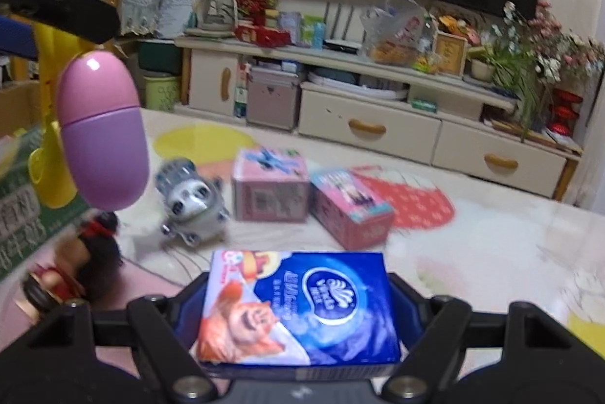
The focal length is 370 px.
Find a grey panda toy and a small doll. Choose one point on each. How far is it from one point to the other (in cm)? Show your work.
Grey panda toy: pixel (193, 203), depth ≈ 27.5 cm
Small doll: pixel (83, 257), depth ≈ 19.9 cm
Difference in the image plane ≈ 6.3 cm
Depth difference = 27.5 - 19.9 = 7.6 cm
Total distance = √(difference in the image plane² + depth difference²) = √(6.3² + 7.6²) = 9.9 cm
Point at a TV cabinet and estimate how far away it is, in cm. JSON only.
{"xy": [377, 106], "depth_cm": 125.2}
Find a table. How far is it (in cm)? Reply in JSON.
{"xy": [524, 243], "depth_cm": 34.1}
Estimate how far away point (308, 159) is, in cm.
46.2
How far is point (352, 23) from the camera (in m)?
1.427
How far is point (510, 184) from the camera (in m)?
1.207
